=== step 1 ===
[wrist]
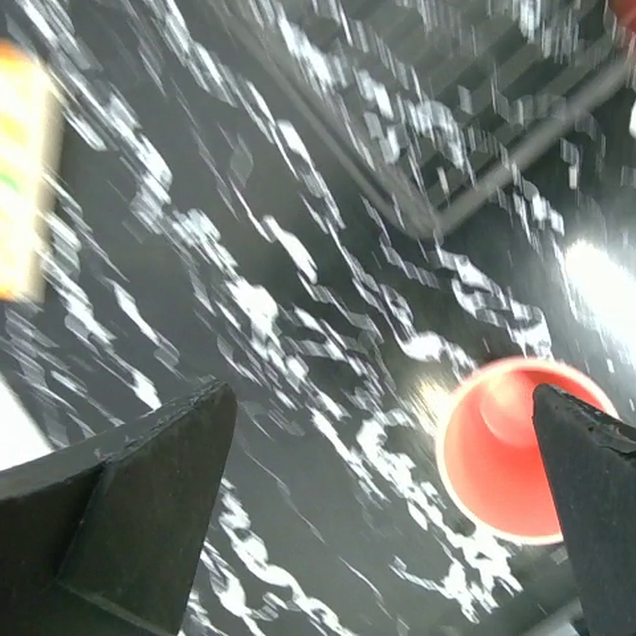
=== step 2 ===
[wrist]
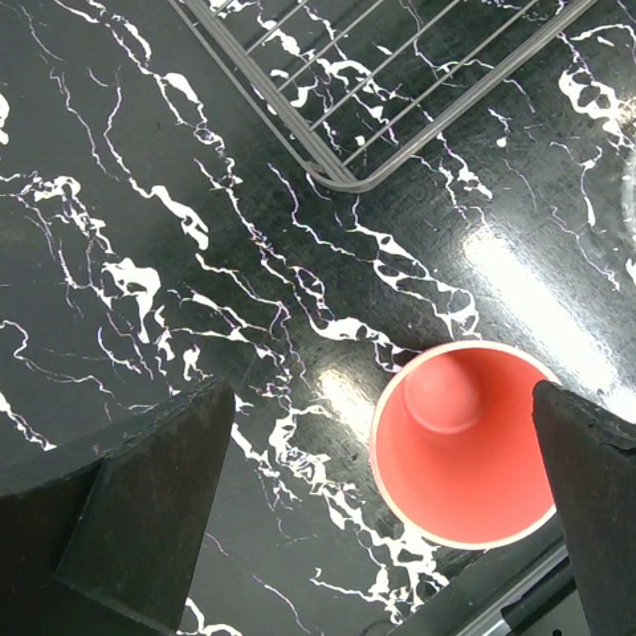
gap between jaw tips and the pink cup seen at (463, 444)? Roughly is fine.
184 mm
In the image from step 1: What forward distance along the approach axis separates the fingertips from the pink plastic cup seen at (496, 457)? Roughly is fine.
68 mm
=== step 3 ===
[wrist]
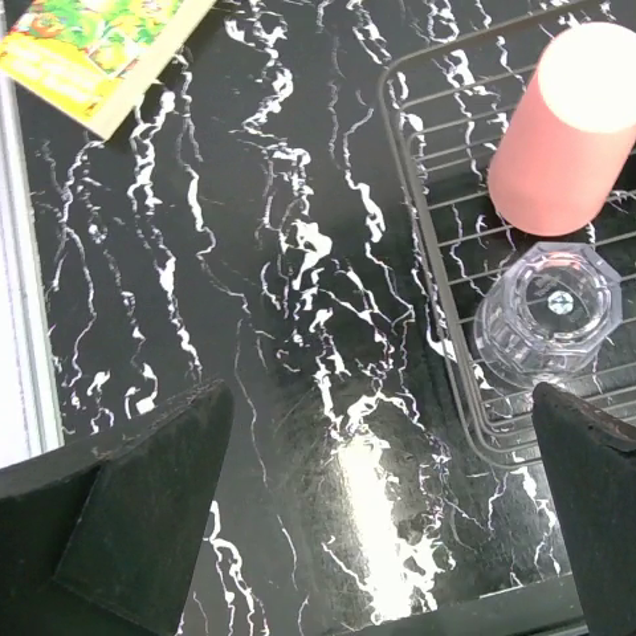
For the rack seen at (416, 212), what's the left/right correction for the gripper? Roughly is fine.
right 20 mm
